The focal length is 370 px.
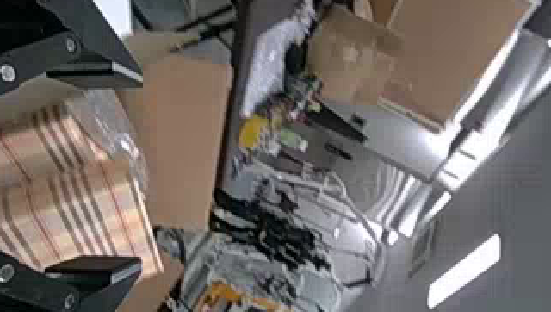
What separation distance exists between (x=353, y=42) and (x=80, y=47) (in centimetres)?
132.3

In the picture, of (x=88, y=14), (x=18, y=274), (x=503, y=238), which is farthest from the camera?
(x=503, y=238)

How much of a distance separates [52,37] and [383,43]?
1.38 metres

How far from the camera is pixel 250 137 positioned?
124.4cm

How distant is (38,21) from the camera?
0.438ft

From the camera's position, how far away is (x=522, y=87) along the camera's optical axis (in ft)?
12.22

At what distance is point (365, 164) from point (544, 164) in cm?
201.2

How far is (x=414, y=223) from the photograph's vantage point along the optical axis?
5463 mm

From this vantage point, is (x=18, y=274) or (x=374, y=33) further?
(x=374, y=33)

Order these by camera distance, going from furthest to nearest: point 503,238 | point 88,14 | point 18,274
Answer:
point 503,238
point 88,14
point 18,274

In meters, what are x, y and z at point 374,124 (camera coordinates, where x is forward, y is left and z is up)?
(5.128, -1.378, 0.431)

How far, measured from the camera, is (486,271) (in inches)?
127.04

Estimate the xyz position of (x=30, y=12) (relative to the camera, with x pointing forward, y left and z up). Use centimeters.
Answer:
(13.1, 8.1, 4.8)

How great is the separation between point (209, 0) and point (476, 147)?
3.30m

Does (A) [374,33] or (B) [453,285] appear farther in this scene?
(B) [453,285]

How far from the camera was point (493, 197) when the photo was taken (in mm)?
3849

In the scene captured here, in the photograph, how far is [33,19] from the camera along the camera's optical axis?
13.3 cm

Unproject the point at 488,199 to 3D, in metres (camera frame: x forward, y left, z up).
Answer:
(3.936, -2.351, -0.475)

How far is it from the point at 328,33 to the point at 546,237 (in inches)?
98.78

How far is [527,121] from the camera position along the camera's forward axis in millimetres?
3947

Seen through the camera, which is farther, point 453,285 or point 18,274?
point 453,285

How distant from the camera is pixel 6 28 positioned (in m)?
0.13

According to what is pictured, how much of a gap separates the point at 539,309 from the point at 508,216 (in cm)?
118.3
